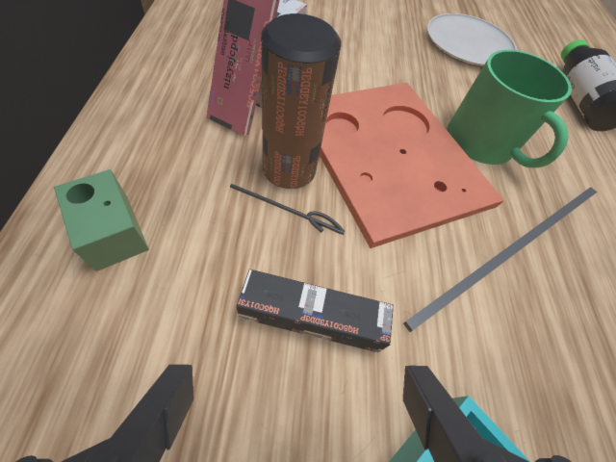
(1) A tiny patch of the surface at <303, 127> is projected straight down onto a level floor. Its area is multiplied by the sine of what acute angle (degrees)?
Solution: 0 degrees
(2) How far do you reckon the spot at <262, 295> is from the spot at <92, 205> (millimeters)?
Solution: 141 mm
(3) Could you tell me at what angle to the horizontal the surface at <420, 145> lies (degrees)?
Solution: 0 degrees
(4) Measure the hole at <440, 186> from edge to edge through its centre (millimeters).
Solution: 13 mm
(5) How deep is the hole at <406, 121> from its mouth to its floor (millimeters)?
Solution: 7 mm
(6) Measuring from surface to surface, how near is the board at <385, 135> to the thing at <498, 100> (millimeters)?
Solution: 7 mm
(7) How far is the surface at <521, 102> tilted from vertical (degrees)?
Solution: 1 degree
